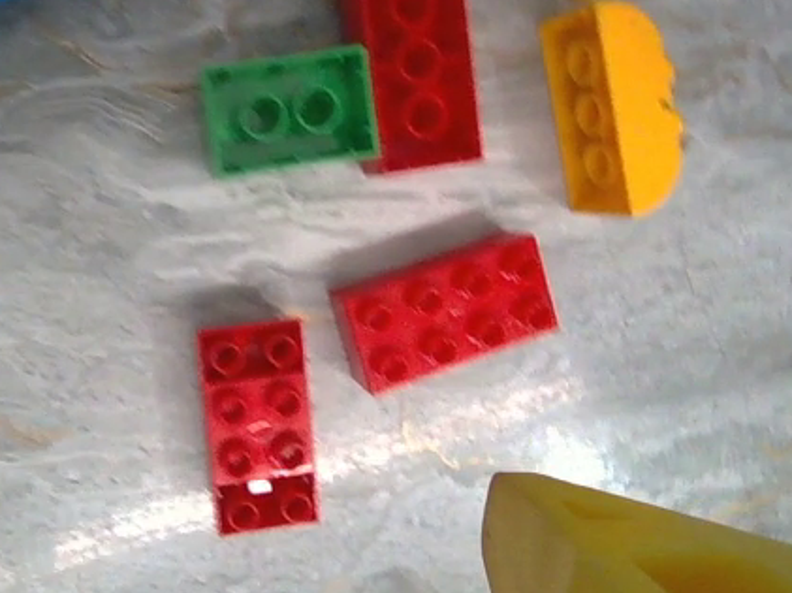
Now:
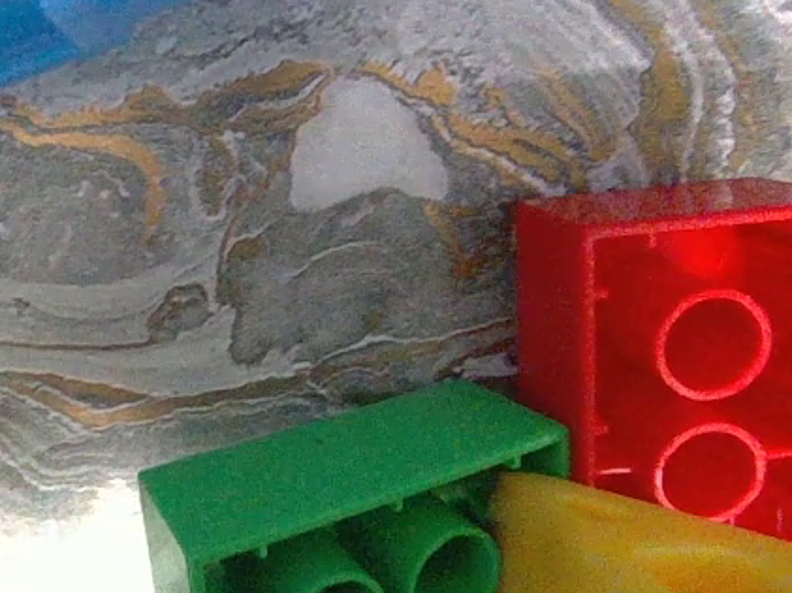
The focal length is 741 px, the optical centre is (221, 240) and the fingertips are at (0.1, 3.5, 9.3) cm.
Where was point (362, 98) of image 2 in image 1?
out of view
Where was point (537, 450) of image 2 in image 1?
[352, 56]
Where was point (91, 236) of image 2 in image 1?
[166, 12]
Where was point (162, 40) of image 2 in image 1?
out of view
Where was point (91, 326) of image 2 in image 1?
[172, 55]
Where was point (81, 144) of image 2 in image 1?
out of view
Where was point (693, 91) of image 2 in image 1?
out of view
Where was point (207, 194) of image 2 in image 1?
out of view
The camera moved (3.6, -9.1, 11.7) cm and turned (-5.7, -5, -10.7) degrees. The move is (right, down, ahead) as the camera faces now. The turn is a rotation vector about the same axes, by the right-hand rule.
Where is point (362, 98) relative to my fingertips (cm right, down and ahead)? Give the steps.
Same point in image 1: out of view, so can't triangulate
Estimated depth ≈ 9.9 cm
Right of the camera = (x − centre x) × depth ÷ focal length = (362 − 221) × 9.9 ÷ 741 = 1.9 cm
Down from the camera = (y − centre y) × depth ÷ focal length = (98 − 240) × 9.9 ÷ 741 = -1.9 cm
Offset = (right, down, depth) − fingertips = (1.9, -1.9, 9.9) − (0.1, 3.5, 9.3) = (1.8, -5.4, 0.6) cm
Between the fingers? no
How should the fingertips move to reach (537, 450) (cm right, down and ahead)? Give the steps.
Same point in image 1: (352, 56)
Lens distortion: small
Corrected for the turn = (352, 56) rotated by (5.7, 5, 10.7) degrees = (465, 6)
Disparity in y = 6 − 450 = -444 px
Pixels from centre = 6 − 240 = -234 px
Depth = (focal length × move down − pixels from centre × move ahead) ÷ disparity = (741 × (-9.1) − (-234) × 11.7) ÷ (-444) = (-6743.1 − (-2737.8)) ÷ (-444) = -4005.3 ÷ (-444) = 9.0 cm
Right of the camera = (x − centre x) × depth ÷ focal length = (537 − 221) × 9.0 ÷ 741 = 3.8 cm
Down from the camera = (y − centre y) × depth ÷ focal length = (450 − 240) × 9.0 ÷ 741 = 2.6 cm
Offset = (right, down, depth) − fingertips = (3.8, 2.6, 9.0) − (0.1, 3.5, 9.3) = (3.7, -0.9, -0.3) cm
Between the fingers? maybe
